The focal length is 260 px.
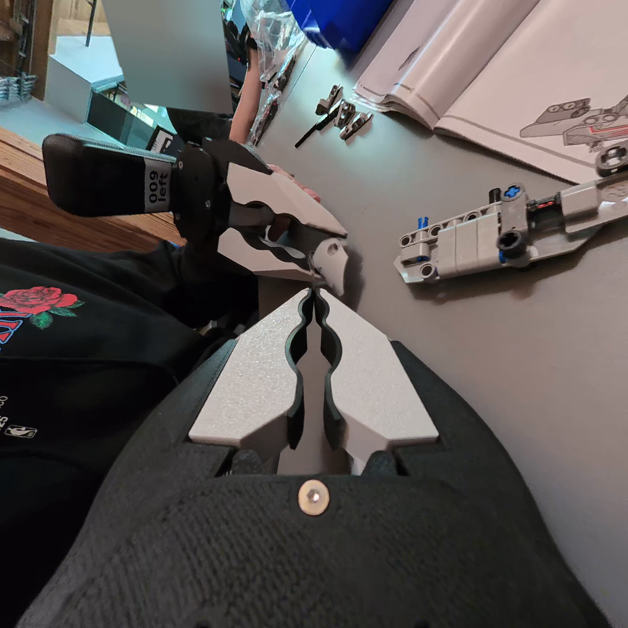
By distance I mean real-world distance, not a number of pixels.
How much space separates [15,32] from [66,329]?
5.869 m

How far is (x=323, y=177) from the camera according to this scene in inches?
11.26

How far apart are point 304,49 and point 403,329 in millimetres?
845

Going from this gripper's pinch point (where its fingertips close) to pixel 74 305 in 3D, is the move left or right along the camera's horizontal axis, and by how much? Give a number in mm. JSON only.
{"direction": "left", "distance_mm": 271}

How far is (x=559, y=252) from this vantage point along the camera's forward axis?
3.48 inches

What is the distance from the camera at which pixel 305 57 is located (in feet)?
1.986

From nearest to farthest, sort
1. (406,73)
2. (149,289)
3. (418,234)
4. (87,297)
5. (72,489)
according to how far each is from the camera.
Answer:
(418,234), (406,73), (72,489), (87,297), (149,289)

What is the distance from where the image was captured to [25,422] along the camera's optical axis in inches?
8.39

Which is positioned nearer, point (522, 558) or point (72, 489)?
point (522, 558)

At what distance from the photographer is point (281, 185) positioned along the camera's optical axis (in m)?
0.176

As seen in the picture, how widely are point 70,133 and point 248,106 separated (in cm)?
472.7

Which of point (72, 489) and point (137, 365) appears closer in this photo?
point (72, 489)

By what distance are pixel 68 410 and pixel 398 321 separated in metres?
0.289

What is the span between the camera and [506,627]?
0.037 meters

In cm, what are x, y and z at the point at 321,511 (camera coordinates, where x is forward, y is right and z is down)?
(4.9, 0.1, 3.7)

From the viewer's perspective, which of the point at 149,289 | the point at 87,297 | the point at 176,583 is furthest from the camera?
the point at 149,289

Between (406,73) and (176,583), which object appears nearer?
(176,583)

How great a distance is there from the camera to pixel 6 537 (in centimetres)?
17.6

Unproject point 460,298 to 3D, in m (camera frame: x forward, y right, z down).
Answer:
(0.119, 0.066, -0.007)

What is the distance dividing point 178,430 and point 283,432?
0.086 feet

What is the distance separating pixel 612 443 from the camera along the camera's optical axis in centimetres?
7.1

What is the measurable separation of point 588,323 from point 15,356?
0.376 meters

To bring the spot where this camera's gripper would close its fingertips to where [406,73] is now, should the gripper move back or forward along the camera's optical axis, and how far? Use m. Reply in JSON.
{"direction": "forward", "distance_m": 0.021}

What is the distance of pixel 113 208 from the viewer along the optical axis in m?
0.179

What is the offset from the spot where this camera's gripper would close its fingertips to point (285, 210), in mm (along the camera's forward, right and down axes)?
(24, -19, -55)

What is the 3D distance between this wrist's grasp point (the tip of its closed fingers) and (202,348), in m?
0.258

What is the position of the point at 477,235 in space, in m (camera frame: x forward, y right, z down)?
(0.104, 0.064, -0.031)
